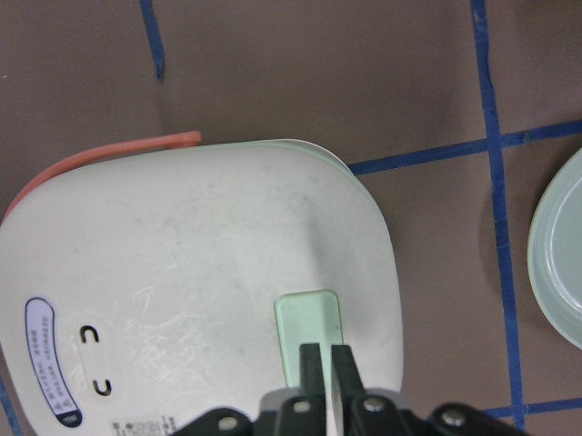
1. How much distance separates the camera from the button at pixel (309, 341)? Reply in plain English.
Close to 7 in.
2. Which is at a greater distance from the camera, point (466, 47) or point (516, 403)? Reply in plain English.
Point (516, 403) is the more distant one.
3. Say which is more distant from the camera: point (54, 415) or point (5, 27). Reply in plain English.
Point (5, 27) is further.
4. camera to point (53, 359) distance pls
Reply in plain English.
7 in from the camera.
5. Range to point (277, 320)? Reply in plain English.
It's 7 in away.
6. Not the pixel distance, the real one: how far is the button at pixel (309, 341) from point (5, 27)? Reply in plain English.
Estimated: 14 in.
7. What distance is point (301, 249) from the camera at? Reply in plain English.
6 in.
